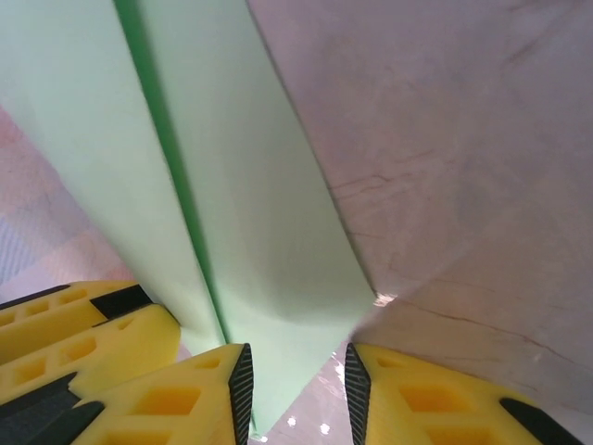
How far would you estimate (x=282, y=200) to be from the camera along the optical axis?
74mm

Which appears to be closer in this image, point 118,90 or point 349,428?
point 118,90

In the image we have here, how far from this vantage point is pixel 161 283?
0.13m

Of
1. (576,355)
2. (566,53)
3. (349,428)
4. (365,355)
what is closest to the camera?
(566,53)

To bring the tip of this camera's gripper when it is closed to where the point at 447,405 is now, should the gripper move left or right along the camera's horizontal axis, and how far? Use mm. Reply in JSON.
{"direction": "right", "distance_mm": 27}

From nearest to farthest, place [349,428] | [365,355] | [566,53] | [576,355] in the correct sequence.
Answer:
[566,53] < [576,355] < [365,355] < [349,428]

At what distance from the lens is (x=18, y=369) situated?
0.330 ft

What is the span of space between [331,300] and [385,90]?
50mm

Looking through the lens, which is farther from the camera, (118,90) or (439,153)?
(118,90)

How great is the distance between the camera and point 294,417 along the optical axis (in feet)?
0.48

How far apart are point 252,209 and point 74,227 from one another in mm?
116

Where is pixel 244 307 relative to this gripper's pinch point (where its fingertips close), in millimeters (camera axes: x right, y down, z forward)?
(-16, -10, 18)

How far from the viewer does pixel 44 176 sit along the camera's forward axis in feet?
0.47

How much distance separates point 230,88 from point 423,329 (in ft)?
0.20

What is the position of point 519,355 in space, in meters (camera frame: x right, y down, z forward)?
(0.041, 0.024, 0.064)

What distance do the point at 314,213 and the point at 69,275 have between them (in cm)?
20.2

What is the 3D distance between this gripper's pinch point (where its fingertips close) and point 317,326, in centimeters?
1.0

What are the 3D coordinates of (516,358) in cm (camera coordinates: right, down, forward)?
(4.1, 2.4, 6.5)

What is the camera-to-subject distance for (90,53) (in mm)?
79

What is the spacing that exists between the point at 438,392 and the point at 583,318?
0.03 metres

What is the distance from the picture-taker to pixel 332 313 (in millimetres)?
88

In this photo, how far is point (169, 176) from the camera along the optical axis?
3.52 inches

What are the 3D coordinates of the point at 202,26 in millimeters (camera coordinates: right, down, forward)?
(-15, -33, 60)

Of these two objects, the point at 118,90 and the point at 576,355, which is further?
the point at 118,90

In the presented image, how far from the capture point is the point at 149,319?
11.9 centimetres

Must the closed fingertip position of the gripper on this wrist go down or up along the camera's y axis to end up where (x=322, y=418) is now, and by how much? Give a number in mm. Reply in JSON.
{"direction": "down", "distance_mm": 35}

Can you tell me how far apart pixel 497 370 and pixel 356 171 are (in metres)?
0.05
